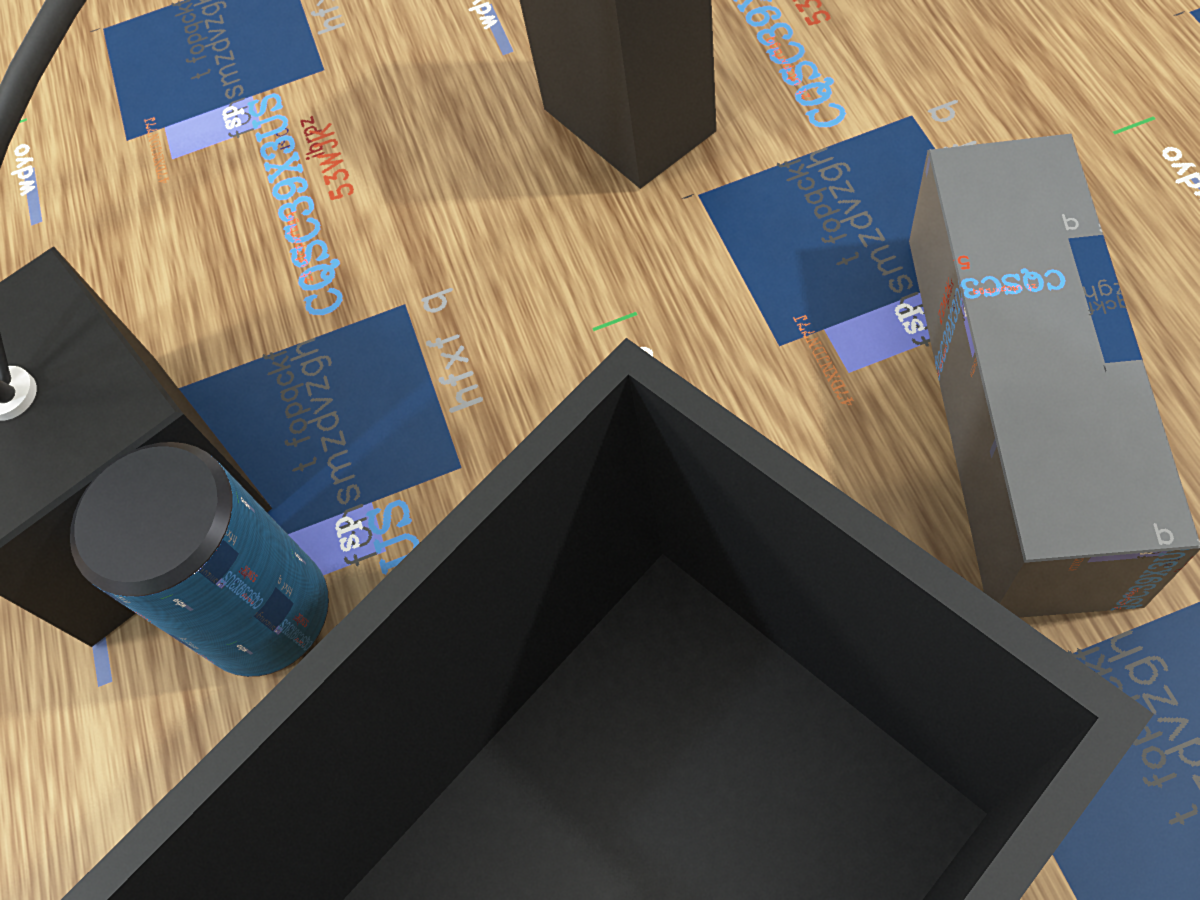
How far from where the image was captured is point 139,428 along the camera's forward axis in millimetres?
475

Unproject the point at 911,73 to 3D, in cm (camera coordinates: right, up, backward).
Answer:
(18.2, 22.0, -64.9)

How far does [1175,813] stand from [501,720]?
28.3 centimetres

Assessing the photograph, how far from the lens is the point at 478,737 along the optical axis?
0.484m

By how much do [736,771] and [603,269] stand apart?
10.95 inches

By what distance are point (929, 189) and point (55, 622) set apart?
0.459m

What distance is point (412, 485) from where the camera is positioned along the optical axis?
1.856 ft

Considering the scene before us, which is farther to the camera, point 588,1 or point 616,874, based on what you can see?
point 588,1

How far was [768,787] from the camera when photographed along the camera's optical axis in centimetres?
47.5

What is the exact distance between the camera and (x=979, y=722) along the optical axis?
38.5cm

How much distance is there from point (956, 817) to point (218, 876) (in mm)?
289

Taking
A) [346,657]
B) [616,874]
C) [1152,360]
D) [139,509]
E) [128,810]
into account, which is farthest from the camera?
[1152,360]

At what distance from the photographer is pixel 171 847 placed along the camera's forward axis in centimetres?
33.3

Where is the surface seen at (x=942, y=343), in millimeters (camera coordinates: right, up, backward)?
(166, 52, -540)

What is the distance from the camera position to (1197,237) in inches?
22.68

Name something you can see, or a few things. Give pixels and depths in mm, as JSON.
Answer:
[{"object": "box", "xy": [1044, 384], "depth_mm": 468}]

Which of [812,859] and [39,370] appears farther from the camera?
[39,370]

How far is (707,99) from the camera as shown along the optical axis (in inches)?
24.30
